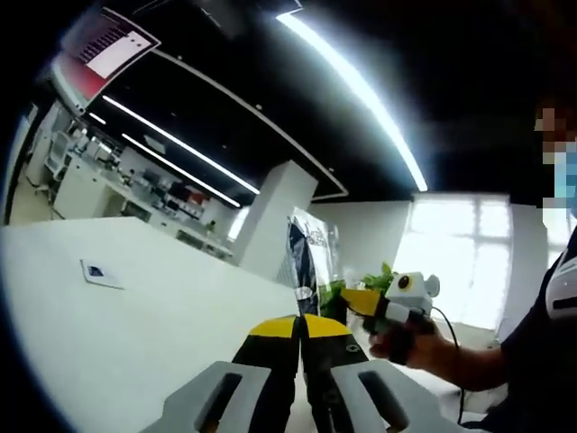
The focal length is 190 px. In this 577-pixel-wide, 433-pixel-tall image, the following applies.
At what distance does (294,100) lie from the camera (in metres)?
2.081

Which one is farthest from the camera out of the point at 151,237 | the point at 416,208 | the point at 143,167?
the point at 143,167

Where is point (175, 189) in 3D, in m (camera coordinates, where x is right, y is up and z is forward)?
(-3.283, 1.013, 4.320)

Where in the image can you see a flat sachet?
(311, 257)

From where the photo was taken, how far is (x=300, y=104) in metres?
2.117

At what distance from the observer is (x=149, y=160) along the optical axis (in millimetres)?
4047

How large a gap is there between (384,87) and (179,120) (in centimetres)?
389.5

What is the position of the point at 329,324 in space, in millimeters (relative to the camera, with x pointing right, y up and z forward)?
(17, -51, 91)

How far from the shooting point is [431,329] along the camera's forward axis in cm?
18.8

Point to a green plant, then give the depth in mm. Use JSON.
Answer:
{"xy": [383, 275], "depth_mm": 1113}

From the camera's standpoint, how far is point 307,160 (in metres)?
3.161

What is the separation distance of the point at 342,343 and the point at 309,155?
10.379 feet

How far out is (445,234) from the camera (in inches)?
82.22

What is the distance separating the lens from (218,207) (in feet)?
16.338

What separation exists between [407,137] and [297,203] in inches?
80.92

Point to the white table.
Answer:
(135, 307)

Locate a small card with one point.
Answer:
(99, 272)

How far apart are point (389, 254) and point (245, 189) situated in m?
4.109

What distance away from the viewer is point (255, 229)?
9.495ft

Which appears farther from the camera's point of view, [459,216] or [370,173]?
[370,173]

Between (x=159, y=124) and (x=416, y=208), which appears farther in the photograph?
(x=159, y=124)
